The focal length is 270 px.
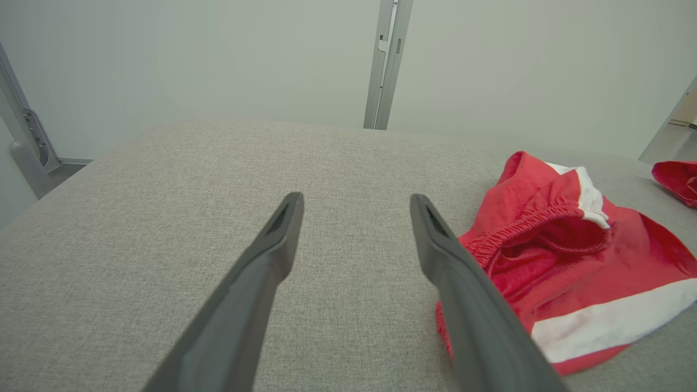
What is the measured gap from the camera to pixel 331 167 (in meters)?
0.344

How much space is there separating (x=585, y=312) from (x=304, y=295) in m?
0.231

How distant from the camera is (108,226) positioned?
23.5 centimetres

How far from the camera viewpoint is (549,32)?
0.681 metres

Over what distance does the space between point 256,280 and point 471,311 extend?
5.4 centimetres

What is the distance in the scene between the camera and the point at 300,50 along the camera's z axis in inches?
27.01

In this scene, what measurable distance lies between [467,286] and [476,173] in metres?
0.343

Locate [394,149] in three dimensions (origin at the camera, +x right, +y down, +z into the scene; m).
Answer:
(0.072, -0.059, 0.414)

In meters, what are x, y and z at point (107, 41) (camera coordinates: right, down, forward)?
(-0.619, -0.377, 0.647)

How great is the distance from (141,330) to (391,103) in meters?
0.748

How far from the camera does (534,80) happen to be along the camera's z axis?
2.460 feet

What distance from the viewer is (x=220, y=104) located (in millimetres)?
758

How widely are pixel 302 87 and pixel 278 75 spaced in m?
0.070

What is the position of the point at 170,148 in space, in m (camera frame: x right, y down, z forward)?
(-0.244, -0.053, 0.360)

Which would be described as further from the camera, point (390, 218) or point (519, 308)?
point (390, 218)

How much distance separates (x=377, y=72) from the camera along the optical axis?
72.6 cm

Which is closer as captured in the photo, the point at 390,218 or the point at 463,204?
the point at 390,218

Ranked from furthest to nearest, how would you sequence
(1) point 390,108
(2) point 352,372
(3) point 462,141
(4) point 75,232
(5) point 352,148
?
(1) point 390,108 > (3) point 462,141 > (5) point 352,148 > (4) point 75,232 > (2) point 352,372

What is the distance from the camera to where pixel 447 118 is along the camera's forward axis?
80.9cm

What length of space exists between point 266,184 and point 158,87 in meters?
0.665

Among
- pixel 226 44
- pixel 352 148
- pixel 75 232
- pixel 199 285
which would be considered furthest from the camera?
pixel 226 44

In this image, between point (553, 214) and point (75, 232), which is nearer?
point (553, 214)

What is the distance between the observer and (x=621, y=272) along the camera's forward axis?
0.244m
